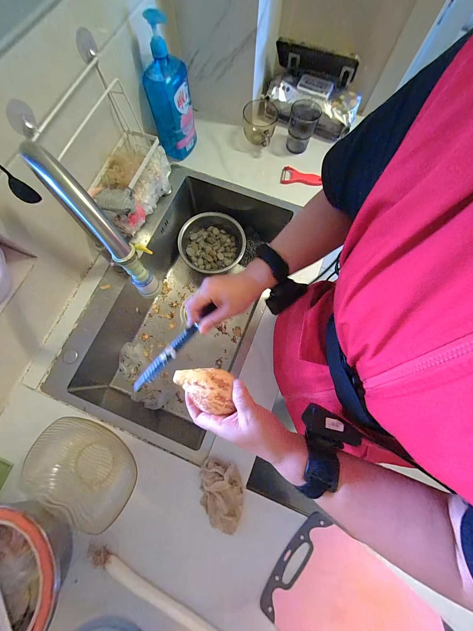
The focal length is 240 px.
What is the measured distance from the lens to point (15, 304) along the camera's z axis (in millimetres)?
497

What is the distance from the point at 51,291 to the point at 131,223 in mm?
255

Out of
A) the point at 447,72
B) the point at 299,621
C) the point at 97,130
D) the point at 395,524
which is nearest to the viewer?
the point at 447,72

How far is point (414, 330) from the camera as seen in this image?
20.5cm

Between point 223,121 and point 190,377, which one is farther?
point 223,121

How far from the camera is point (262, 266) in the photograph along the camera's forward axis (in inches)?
14.51

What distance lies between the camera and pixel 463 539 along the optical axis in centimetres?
22.4

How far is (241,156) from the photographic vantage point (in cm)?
75.5

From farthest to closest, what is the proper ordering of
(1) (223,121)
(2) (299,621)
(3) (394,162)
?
(1) (223,121), (2) (299,621), (3) (394,162)

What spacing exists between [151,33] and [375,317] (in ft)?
2.482

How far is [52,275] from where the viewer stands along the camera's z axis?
0.556 metres

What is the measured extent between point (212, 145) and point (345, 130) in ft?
1.333

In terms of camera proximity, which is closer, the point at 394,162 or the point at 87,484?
the point at 394,162

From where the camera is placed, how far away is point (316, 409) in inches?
11.95

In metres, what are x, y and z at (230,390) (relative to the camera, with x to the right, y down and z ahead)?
(-0.008, 0.097, 0.301)

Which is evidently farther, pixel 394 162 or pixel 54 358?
pixel 54 358

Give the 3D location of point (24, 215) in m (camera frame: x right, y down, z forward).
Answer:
(-0.409, -0.191, 0.450)

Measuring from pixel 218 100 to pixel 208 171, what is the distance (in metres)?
0.213

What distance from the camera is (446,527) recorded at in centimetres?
23.3

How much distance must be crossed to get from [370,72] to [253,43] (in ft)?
1.177

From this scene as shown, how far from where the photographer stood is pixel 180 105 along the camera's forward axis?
24.75 inches

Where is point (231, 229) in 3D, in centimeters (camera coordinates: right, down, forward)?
(-1.9, -30.7, 84.8)

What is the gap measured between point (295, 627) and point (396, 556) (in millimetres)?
428
